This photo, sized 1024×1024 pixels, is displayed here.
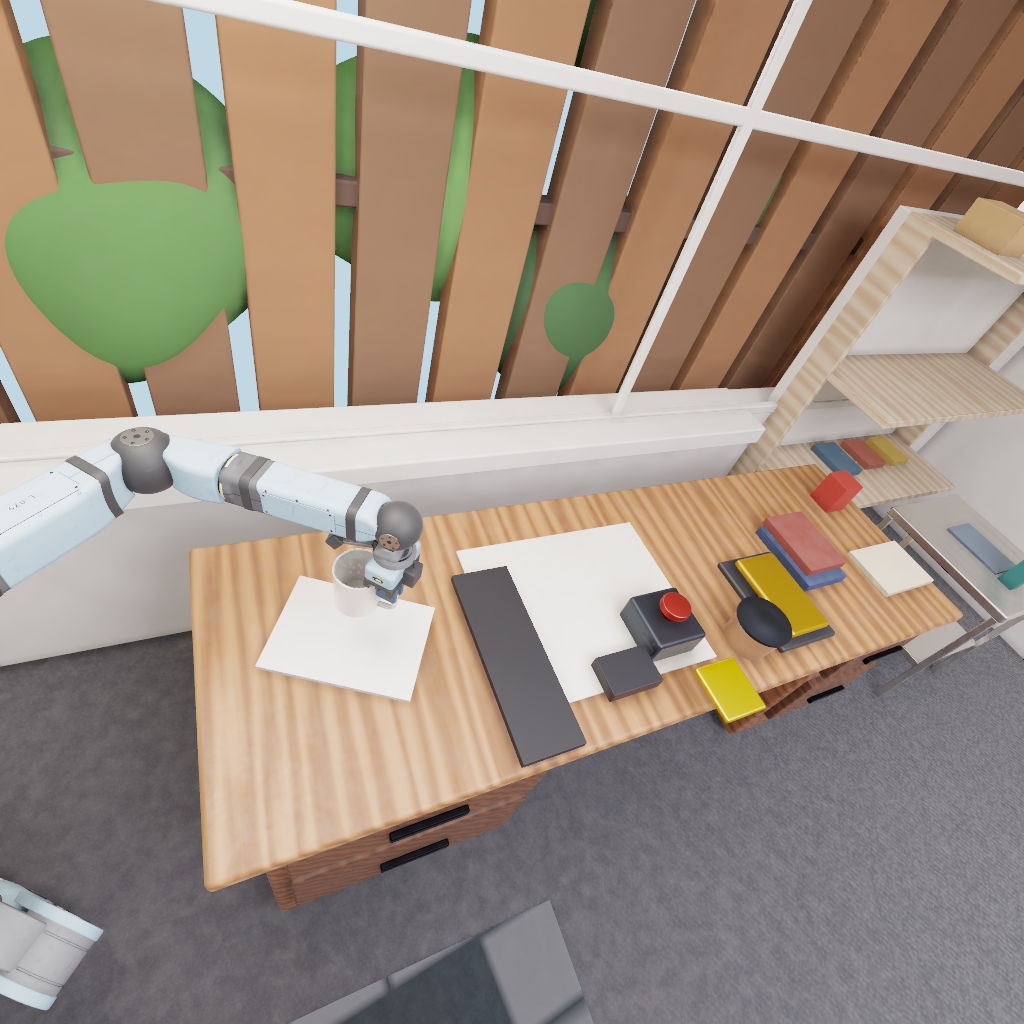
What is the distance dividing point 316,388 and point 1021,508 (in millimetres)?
3158

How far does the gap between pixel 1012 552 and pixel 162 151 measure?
295.9 cm

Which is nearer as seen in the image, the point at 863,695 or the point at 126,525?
the point at 126,525

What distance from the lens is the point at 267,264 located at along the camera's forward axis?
1354 millimetres

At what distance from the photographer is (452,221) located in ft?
4.747

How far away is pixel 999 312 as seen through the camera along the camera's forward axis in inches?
88.76

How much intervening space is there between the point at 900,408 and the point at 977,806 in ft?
5.060

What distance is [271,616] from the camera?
1.147 meters

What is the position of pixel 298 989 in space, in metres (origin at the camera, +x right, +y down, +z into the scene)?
(-0.511, 1.144, 1.341)

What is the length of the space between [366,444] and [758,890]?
1788 millimetres

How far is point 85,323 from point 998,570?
2.918m

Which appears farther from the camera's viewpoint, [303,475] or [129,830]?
[129,830]

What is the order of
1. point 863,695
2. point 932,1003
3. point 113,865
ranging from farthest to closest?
1. point 863,695
2. point 932,1003
3. point 113,865

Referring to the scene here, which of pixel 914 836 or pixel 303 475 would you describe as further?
pixel 914 836

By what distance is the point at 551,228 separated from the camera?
156.1 cm

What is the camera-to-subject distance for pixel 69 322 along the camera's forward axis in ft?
4.182

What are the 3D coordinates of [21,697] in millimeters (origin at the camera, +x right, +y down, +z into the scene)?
(-1416, 536, 1616)

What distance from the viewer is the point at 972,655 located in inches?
104.32

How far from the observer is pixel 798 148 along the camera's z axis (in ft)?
5.606

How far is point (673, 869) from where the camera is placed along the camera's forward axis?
67.46 inches

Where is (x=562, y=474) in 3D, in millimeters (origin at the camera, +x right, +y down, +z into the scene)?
(178, -132, 1975)

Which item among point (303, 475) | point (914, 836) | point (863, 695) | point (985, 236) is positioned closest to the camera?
point (303, 475)

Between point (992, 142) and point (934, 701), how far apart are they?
2146 mm
